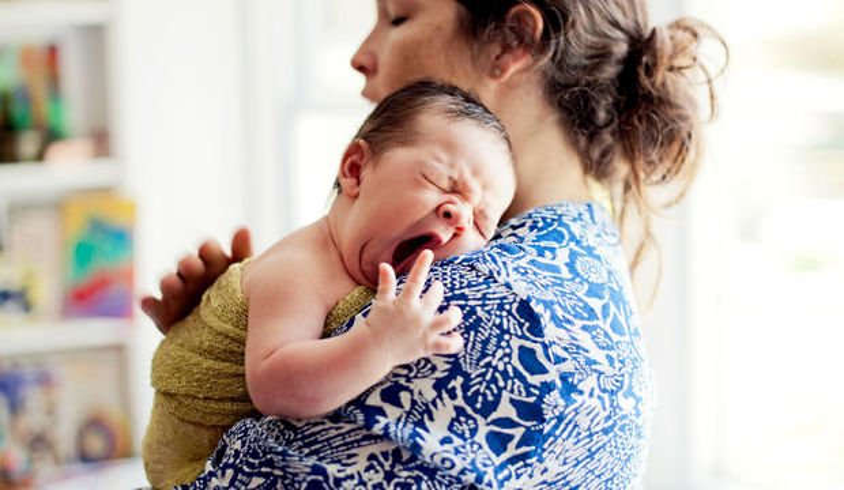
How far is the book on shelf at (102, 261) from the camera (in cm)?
315.6
